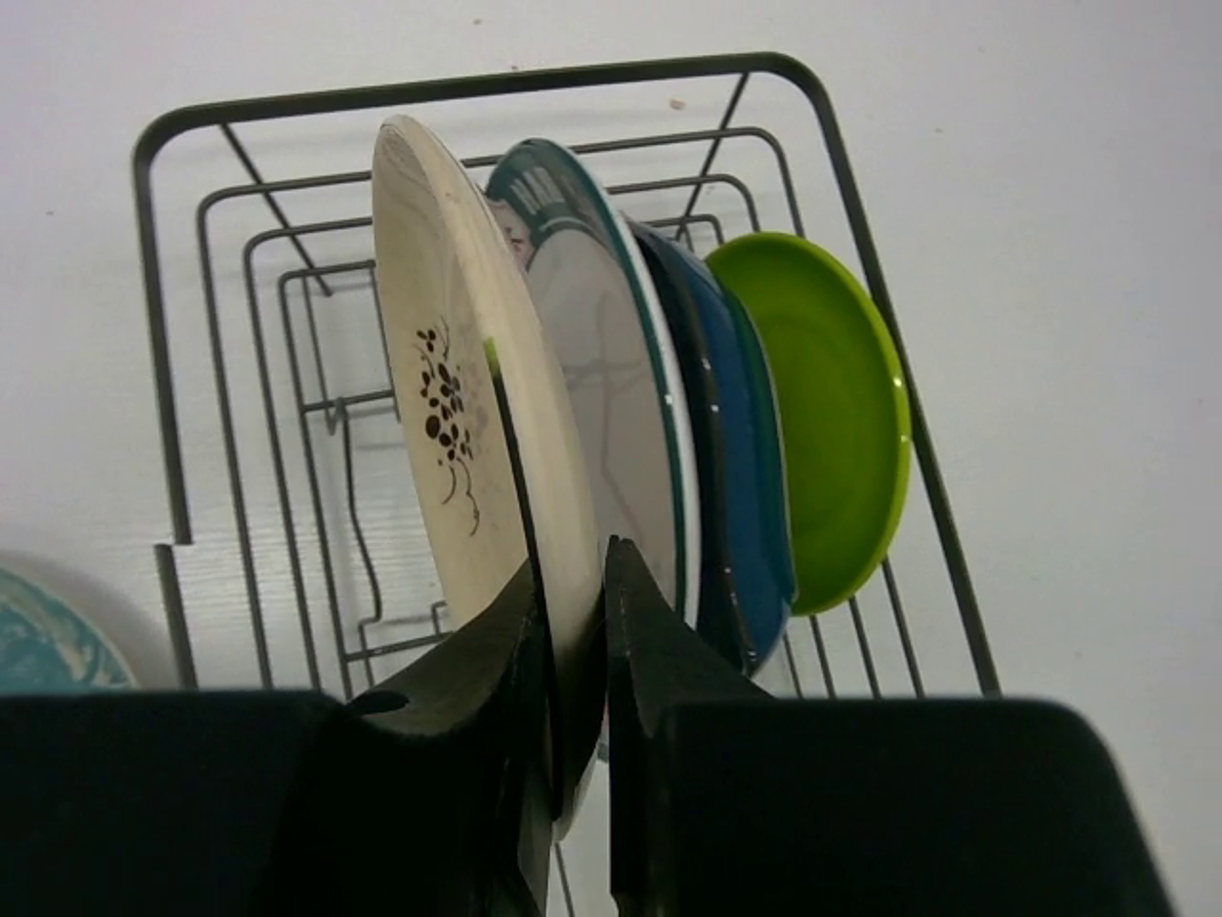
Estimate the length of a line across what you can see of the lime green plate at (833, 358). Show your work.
Actual size ≈ 12.2 cm
Opposite edges: (785, 236), (868, 573)
Size in pixels = √((868 − 785)² + (573 − 236)²) = 347 px
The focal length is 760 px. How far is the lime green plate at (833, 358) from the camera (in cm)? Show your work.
Distance from the camera = focal length × actual size / size in pixels = 760 × 12.2 / 347 = 26.7 cm
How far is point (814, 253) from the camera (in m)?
0.259
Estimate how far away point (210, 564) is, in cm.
32.6
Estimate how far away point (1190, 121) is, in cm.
45.7
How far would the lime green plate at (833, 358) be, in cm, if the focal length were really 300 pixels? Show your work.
Distance from the camera = focal length × actual size / size in pixels = 300 × 12.2 / 347 = 10.5 cm
